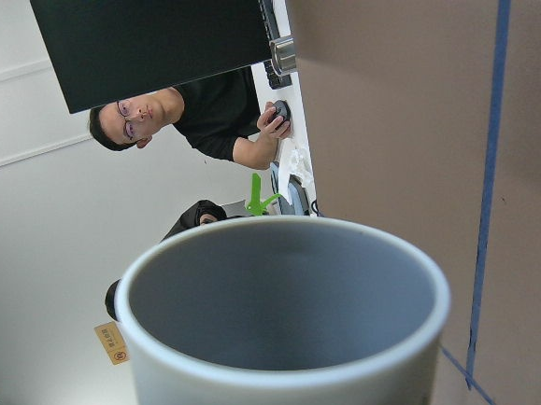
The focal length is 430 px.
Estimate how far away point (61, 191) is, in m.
2.612
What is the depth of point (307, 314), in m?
0.151
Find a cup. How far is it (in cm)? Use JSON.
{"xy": [280, 392], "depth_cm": 8.1}
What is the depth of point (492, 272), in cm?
38.2
